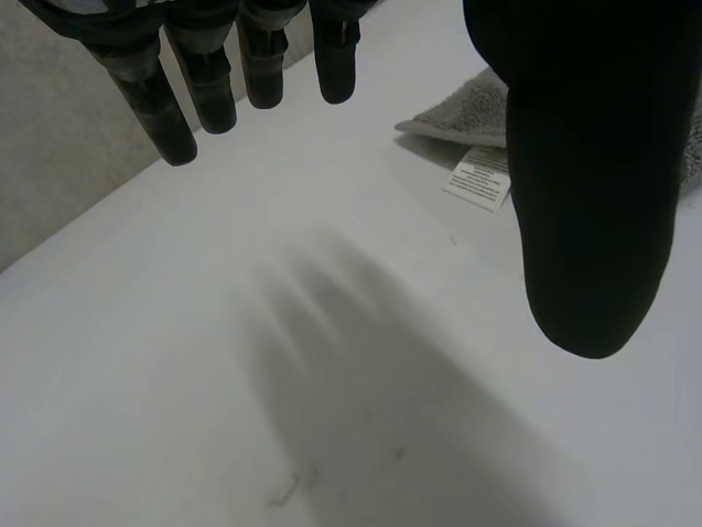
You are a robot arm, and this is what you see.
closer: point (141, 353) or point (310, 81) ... point (141, 353)
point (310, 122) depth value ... 49 centimeters
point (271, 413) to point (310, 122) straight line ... 34 centimeters
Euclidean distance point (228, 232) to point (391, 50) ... 32 centimeters
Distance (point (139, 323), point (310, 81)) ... 39 centimeters
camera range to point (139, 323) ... 35 centimeters
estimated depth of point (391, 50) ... 53 centimeters
